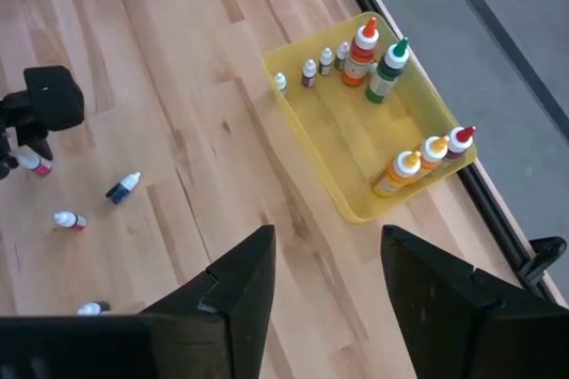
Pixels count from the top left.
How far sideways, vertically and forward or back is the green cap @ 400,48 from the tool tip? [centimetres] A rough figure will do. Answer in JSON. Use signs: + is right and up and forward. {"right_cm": 11, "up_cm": 6, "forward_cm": 36}
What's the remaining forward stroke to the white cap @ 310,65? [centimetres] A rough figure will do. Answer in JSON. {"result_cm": 41}
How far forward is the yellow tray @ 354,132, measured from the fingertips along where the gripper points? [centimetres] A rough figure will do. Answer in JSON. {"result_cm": 40}
